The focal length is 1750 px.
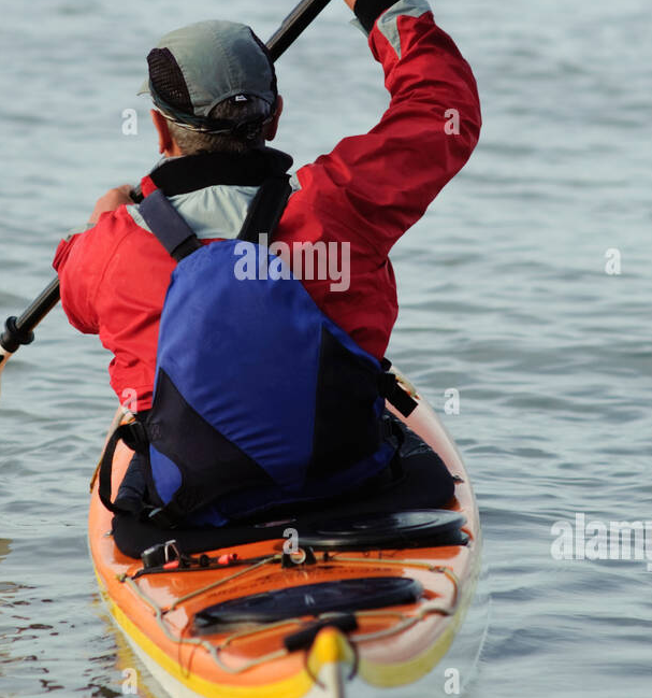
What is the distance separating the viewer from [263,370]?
416cm

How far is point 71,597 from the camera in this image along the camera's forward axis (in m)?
5.50

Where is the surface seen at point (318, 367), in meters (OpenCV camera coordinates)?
(-0.02, 0.04, 4.19)

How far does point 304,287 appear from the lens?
422cm

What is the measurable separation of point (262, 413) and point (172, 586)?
0.56 meters

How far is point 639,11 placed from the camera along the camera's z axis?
16.6 metres

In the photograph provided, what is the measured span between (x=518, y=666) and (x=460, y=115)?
1.61 m

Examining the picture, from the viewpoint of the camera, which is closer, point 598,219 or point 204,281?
point 204,281

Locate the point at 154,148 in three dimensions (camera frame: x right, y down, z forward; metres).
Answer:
(-1.14, -1.32, 11.54)

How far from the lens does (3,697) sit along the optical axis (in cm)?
475

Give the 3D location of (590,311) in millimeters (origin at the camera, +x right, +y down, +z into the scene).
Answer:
(1280, -183, 8501)

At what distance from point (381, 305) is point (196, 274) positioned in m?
0.52

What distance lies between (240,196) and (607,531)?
235cm

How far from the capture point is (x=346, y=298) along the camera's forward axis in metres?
4.31

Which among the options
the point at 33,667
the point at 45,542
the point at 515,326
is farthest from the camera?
the point at 515,326

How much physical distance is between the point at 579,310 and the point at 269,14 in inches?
313

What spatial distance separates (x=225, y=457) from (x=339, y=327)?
42 centimetres

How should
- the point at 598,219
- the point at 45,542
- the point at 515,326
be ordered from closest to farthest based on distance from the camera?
the point at 45,542
the point at 515,326
the point at 598,219

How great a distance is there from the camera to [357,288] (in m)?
4.30

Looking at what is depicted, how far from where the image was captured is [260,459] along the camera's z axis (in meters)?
4.30

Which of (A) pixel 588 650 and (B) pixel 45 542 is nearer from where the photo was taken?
(A) pixel 588 650

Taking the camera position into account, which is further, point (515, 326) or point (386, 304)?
point (515, 326)

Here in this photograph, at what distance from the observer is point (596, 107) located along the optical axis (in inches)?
507
